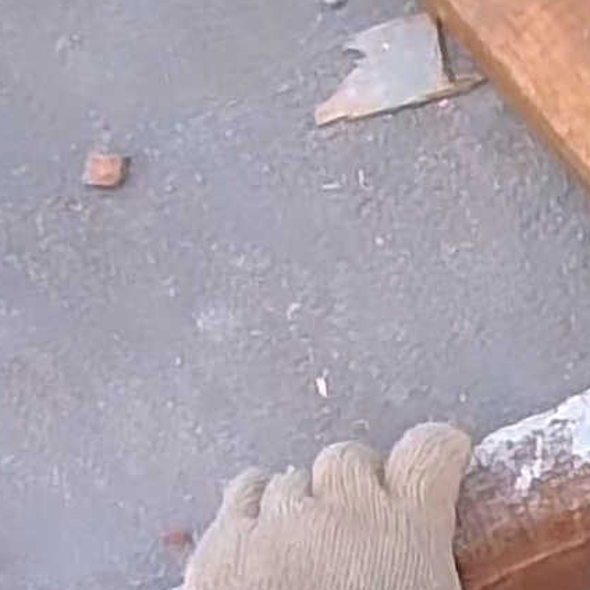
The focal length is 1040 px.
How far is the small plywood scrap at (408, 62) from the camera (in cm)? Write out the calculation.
Edge pixels: (313, 116), (480, 75)
True span ≈ 6.8 cm
Apparent span = √((480 - 313)² + (116 - 75)²) = 172 px
Depth = focal length · true span / apparent span = 1040 · 6.8 / 172 = 41.1 cm
